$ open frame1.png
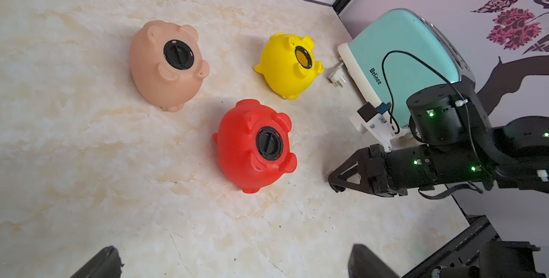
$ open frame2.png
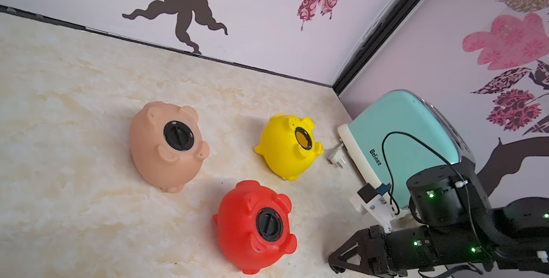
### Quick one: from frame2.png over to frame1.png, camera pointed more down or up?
down

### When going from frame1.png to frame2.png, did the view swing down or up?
up

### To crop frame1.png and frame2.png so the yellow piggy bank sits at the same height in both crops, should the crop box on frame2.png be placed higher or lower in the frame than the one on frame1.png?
lower

